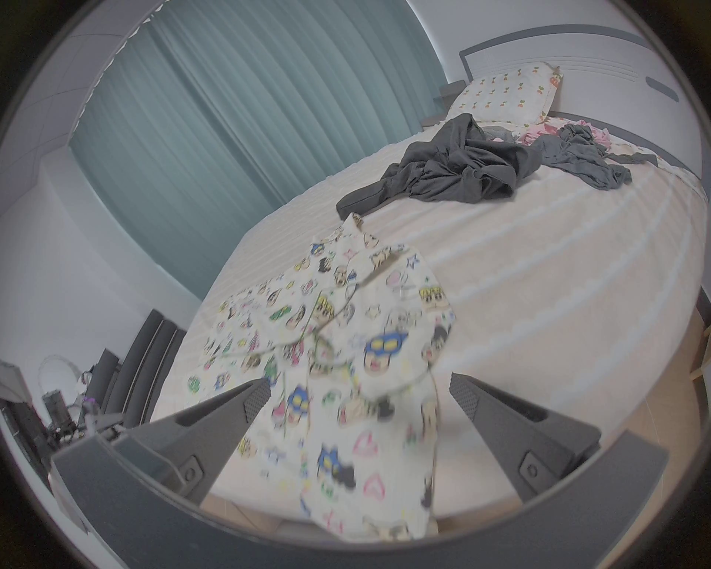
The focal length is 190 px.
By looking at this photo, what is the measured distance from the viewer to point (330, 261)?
40.3 centimetres

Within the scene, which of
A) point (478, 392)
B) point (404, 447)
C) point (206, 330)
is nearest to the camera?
point (478, 392)

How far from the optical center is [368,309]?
0.264 m

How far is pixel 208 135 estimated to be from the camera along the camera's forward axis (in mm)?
1007

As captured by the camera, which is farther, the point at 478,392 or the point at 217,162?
the point at 217,162

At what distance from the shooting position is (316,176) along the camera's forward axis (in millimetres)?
1372

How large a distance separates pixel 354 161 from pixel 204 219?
1443mm

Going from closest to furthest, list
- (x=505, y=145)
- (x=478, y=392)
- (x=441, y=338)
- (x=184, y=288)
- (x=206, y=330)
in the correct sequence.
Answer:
(x=478, y=392) → (x=441, y=338) → (x=505, y=145) → (x=206, y=330) → (x=184, y=288)

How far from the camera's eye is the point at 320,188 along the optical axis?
40.54 inches

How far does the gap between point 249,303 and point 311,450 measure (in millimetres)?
417

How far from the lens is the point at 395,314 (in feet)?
0.781

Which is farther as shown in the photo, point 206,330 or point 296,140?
point 296,140

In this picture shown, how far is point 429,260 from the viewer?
28.0 centimetres

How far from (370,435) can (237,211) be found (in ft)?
6.107

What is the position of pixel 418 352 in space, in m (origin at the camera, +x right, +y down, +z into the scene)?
(0.062, 0.066, 0.177)

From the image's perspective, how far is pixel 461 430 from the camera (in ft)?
0.427

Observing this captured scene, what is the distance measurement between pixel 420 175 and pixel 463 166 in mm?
96

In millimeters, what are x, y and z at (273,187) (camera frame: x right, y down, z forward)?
(-665, -791, 1381)

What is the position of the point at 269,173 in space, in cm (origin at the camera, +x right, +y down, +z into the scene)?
(-68.0, -87.8, 130.5)

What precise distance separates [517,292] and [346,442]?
24.0 cm

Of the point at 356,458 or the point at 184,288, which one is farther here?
the point at 184,288

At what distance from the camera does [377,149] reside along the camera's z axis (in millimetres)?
1294

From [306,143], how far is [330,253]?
1286 mm
